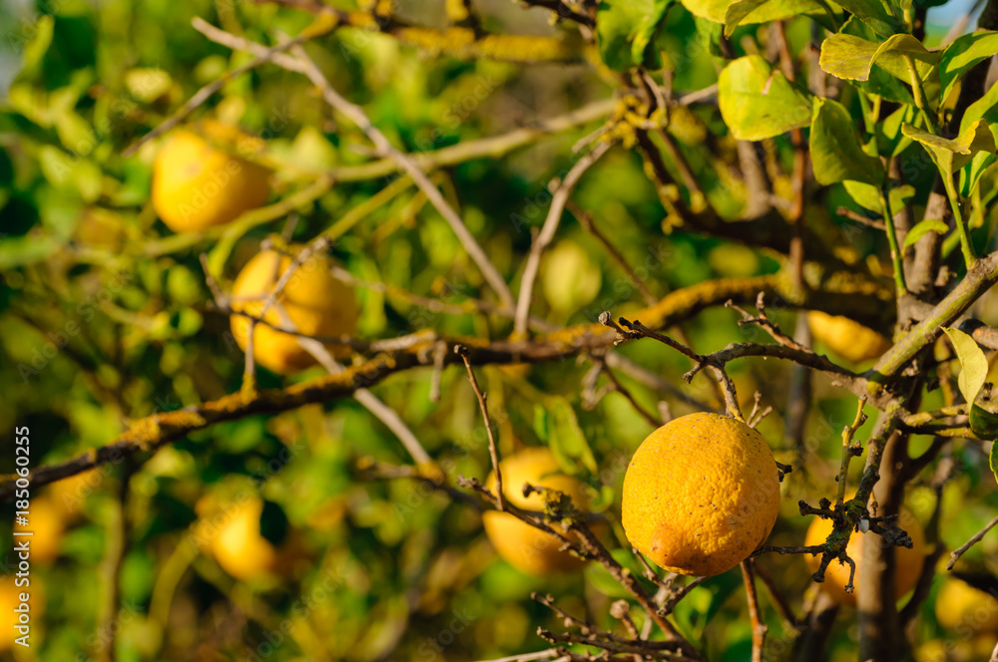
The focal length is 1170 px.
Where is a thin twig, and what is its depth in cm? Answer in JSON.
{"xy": [409, 169], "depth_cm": 71.4}
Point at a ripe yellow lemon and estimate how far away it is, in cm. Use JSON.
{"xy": [700, 495], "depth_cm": 44.6}
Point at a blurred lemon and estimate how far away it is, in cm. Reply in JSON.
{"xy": [522, 533], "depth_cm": 72.9}
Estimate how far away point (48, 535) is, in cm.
107.9
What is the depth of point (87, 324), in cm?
95.3
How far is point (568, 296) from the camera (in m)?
0.98
